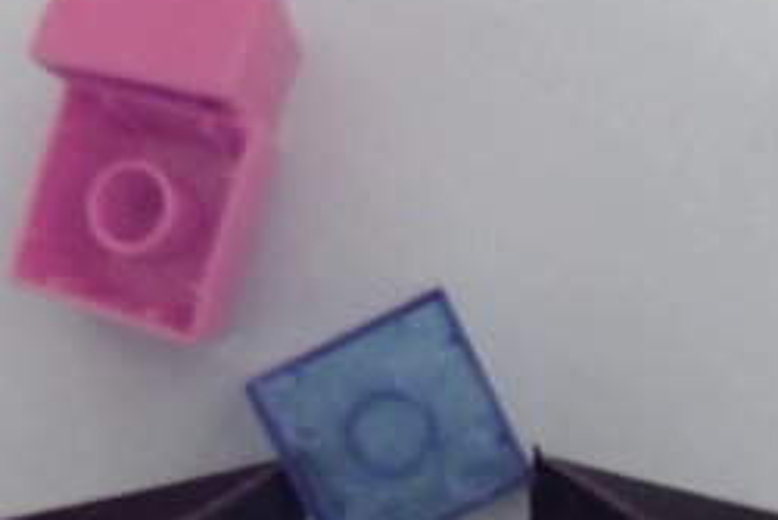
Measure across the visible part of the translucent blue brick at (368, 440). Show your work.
True size ≈ 3.1 cm
Opposite edges: (293, 479), (488, 381)
Size in the image = √((488 − 293)² + (479 − 381)²) = 218 px
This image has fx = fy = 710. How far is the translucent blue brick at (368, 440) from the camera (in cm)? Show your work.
Distance = focal length × true size ÷ size in the image = 710 × 3.1 ÷ 218 = 10.1 cm
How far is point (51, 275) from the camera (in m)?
0.093
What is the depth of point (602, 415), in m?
0.115
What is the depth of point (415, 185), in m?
0.115
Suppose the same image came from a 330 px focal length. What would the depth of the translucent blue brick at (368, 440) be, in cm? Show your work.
Distance = focal length × true size ÷ size in the image = 330 × 3.1 ÷ 218 = 4.7 cm
